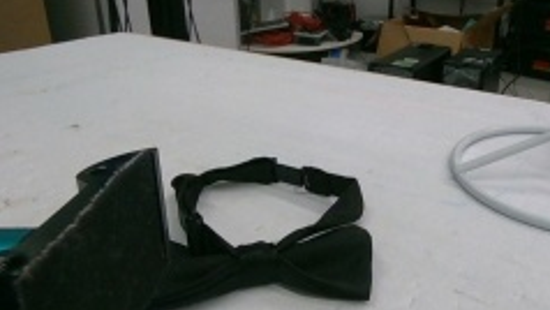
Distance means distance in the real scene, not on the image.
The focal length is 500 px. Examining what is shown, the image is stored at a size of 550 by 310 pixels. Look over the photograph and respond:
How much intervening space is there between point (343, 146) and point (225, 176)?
0.293ft

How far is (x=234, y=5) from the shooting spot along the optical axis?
265.9 cm

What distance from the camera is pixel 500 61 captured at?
1833mm

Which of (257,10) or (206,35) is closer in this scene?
(206,35)

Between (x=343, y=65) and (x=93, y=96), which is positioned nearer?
(x=93, y=96)

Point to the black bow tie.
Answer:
[280,244]

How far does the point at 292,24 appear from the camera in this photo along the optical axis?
3070mm

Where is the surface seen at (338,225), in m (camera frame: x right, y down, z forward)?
(0.030, 0.032, 0.230)

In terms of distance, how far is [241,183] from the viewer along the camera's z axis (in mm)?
293

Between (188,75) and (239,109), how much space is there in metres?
0.128

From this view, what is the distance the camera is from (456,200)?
0.857 ft

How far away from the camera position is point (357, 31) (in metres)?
3.243

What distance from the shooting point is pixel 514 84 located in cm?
260.2

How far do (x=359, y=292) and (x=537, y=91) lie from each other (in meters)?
2.606

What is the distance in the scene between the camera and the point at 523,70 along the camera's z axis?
2.689 m

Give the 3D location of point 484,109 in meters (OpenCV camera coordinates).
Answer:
(0.167, -0.036, 0.384)

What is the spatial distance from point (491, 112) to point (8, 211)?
0.330 m

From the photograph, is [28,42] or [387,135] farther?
[28,42]
